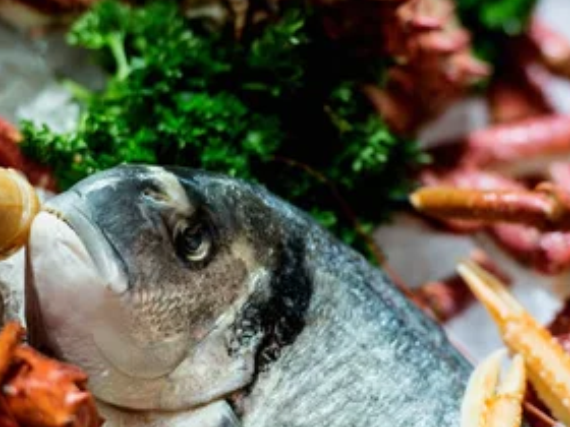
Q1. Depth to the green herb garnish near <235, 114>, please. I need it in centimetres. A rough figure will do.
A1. 51 cm.

